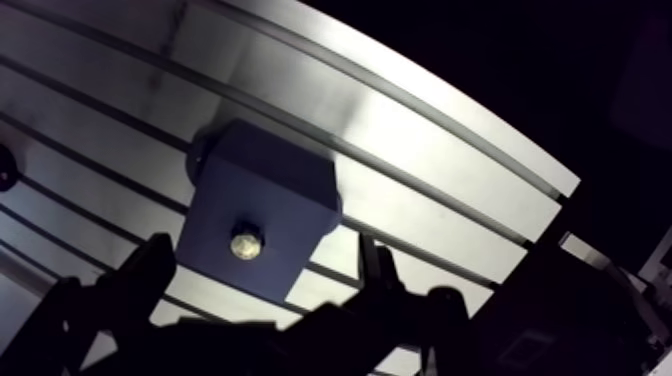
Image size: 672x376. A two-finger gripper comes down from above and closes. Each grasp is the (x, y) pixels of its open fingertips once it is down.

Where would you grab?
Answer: [[186, 188], [320, 247]]

